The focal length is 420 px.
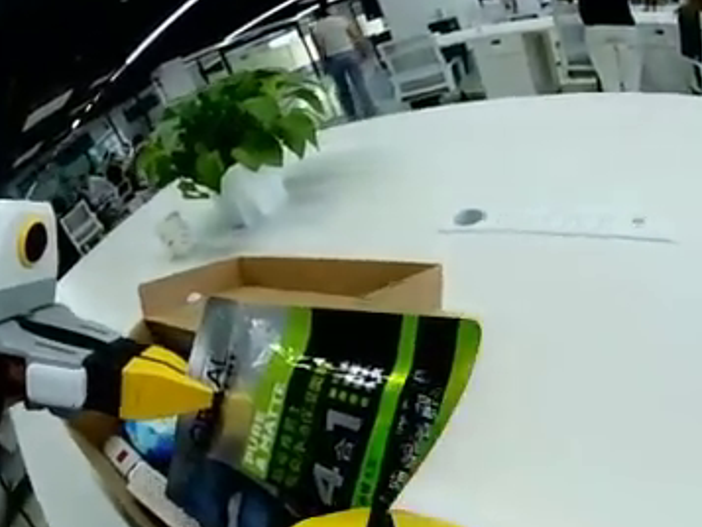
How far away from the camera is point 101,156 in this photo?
550.9 cm

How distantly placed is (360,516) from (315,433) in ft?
0.171

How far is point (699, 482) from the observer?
159 millimetres

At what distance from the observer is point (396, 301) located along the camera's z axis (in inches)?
11.35

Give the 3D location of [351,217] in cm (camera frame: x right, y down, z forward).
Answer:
(0.0, -7.3, 65.1)

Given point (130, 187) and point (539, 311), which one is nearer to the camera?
point (539, 311)

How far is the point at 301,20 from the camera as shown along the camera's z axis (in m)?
5.270

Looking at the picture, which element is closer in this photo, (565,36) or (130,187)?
(565,36)

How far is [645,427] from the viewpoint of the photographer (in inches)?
8.20

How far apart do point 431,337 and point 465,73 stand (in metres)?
3.494

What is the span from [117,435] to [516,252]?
48.0 cm

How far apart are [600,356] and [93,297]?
42.95 inches

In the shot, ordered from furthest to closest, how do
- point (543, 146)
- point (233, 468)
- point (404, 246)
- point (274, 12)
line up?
1. point (274, 12)
2. point (543, 146)
3. point (404, 246)
4. point (233, 468)

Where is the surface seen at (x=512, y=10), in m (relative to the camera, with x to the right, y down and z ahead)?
(1.911, -3.226, 4.216)

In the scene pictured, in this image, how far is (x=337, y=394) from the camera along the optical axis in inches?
5.61

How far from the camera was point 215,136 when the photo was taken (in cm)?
67.1

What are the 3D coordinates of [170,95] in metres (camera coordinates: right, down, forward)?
(-2.768, -2.640, 5.601)

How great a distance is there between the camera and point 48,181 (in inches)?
198.99

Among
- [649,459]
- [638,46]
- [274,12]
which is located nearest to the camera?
[649,459]

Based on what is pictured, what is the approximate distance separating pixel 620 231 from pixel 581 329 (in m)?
0.154

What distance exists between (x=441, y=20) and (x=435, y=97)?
234.8 cm

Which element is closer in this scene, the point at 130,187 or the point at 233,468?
the point at 233,468

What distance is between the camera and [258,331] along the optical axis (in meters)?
0.183
